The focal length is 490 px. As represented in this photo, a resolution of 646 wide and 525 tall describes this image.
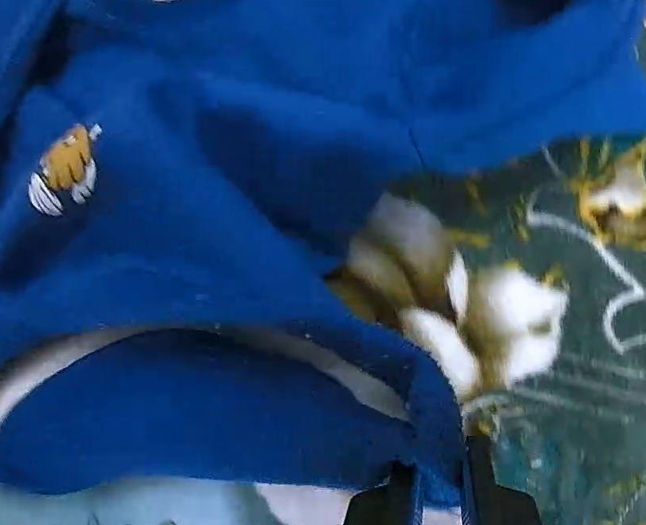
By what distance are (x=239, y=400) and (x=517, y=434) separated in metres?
0.112

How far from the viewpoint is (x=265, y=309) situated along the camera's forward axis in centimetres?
17.2

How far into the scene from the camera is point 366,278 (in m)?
0.207

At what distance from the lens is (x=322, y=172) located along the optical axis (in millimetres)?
179

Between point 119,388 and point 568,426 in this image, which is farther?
point 119,388

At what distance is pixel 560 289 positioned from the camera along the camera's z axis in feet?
0.598

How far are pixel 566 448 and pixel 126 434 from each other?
0.187 meters

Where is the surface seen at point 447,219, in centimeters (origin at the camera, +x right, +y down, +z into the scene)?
(5.2, -1.8, 20.1)

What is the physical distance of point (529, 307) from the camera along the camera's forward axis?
185mm

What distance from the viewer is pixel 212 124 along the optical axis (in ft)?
0.611

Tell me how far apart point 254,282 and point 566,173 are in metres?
0.135

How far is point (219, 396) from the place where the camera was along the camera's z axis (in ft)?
0.597

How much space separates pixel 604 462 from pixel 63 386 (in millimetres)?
250

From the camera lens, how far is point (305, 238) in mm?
192

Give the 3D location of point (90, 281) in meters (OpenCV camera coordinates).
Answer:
(-0.105, 0.006, 0.203)

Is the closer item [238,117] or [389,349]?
[389,349]

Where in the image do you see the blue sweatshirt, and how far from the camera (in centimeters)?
(235, 94), 18.5 centimeters
